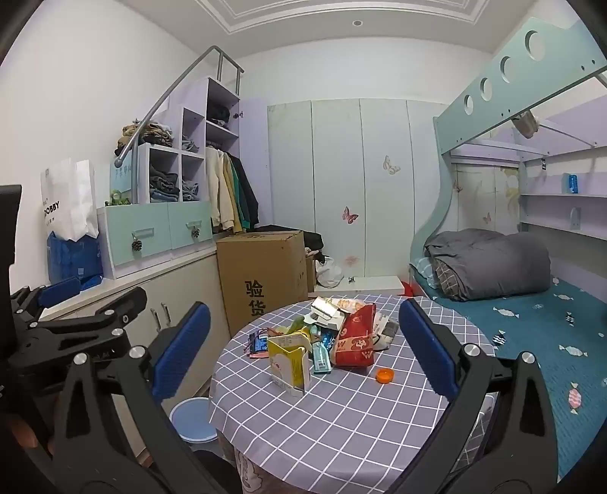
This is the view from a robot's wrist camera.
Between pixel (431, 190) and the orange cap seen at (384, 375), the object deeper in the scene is pixel (431, 190).
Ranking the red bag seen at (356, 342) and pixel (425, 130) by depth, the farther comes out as pixel (425, 130).
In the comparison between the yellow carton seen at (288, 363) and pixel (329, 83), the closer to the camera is the yellow carton seen at (288, 363).
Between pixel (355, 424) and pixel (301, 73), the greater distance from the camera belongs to pixel (301, 73).
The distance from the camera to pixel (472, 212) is 1558 mm.
